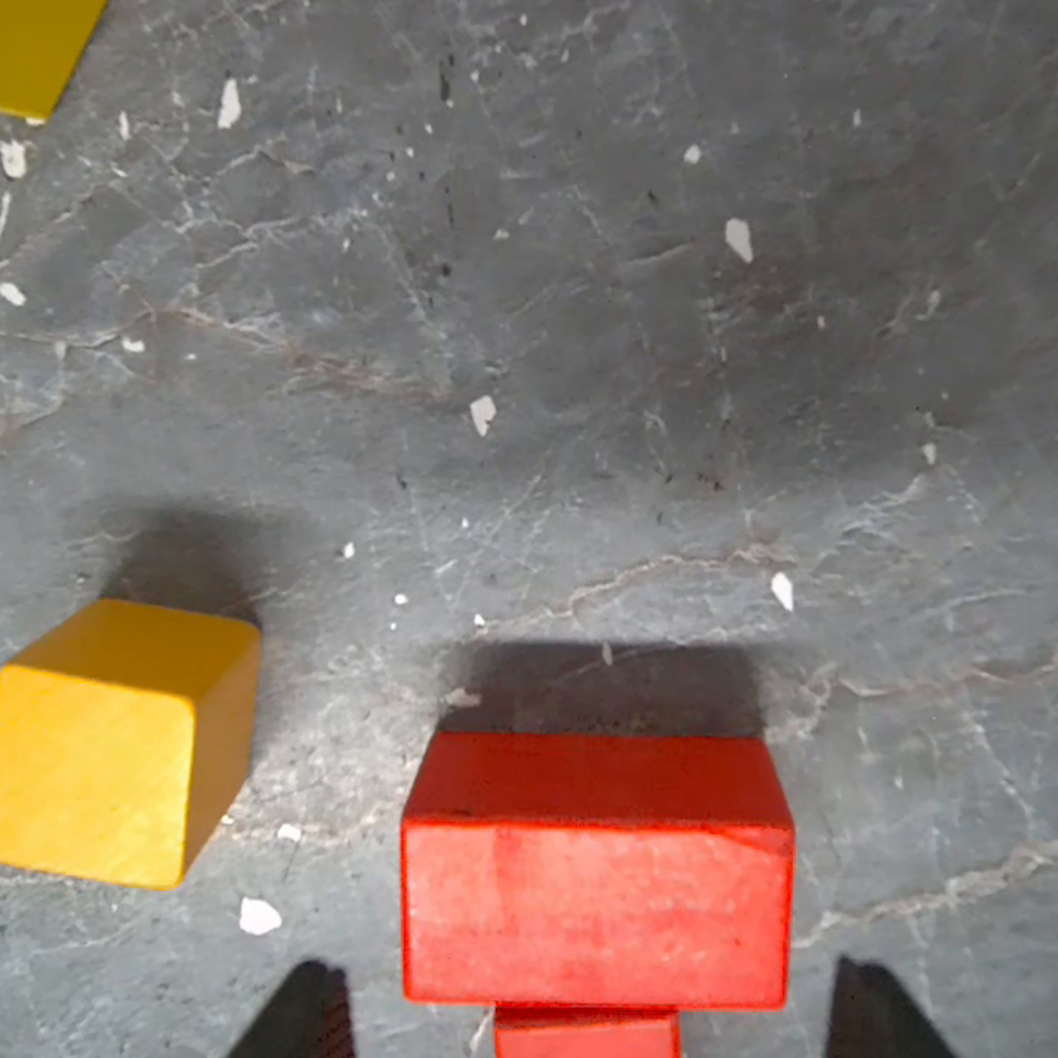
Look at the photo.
So how long's the red block at <591, 854> in centimeters? Roughly is fine. Reply in plain English.

Judging from the image, the red block at <591, 854> is about 6 cm long.

How far is it from the orange-yellow cube at <117, 767> over to the red block at <591, 854> in centimeters? Roughly is fine. Reply in plain English.

The actual distance between the orange-yellow cube at <117, 767> and the red block at <591, 854> is close to 7 cm.

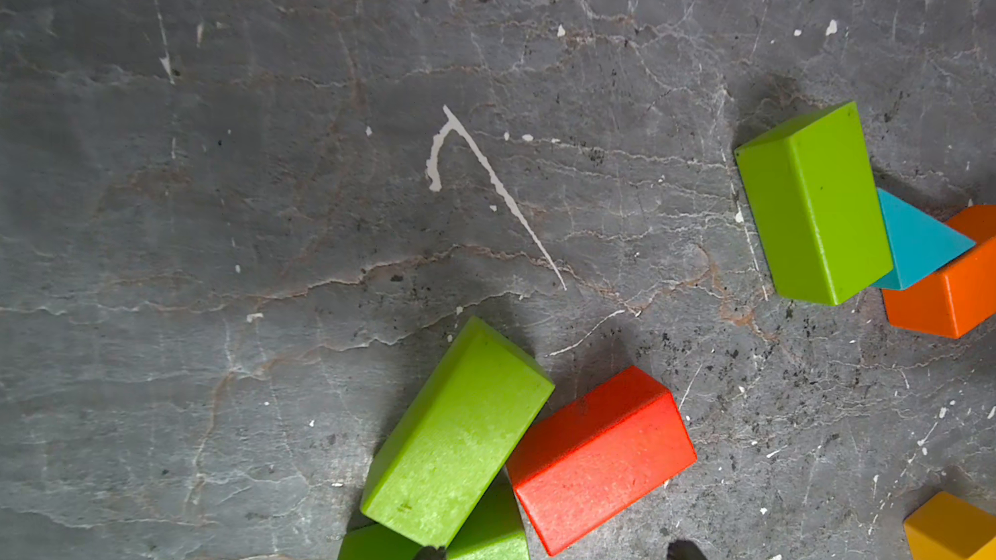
How far is it from the green block at <805, 165> over to the teal triangle at <926, 244> in centimeters? Roughly is fine. Reply in plain English.

The actual distance between the green block at <805, 165> and the teal triangle at <926, 244> is close to 6 cm.

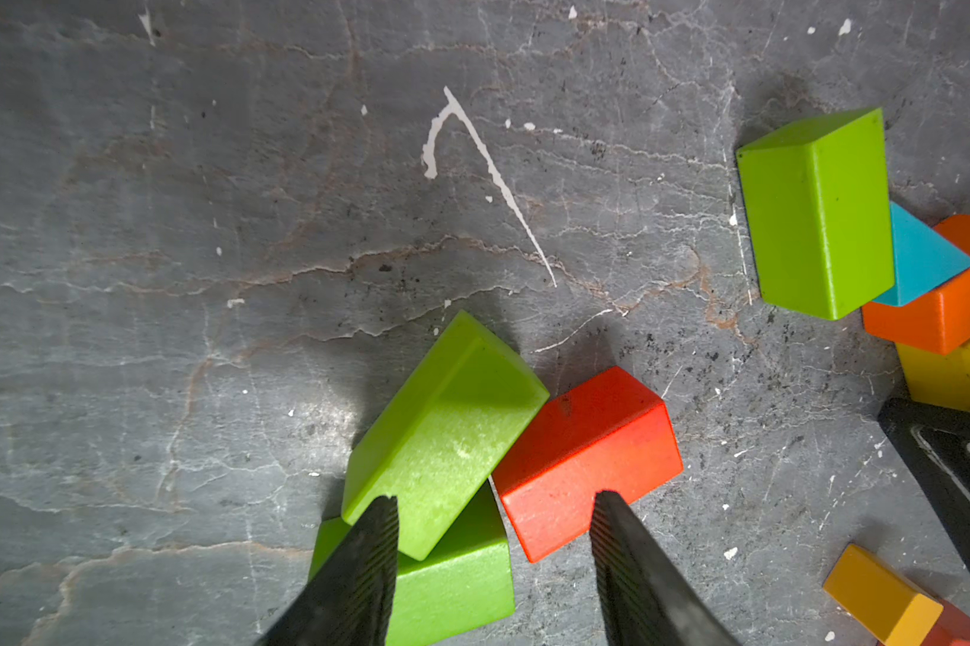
How far is it from the red block at <597, 441> over to the teal triangle at <929, 259> in centimeters? Roughly is fine. Reply in plain English.

The actual distance between the red block at <597, 441> and the teal triangle at <929, 259> is close to 14 cm.

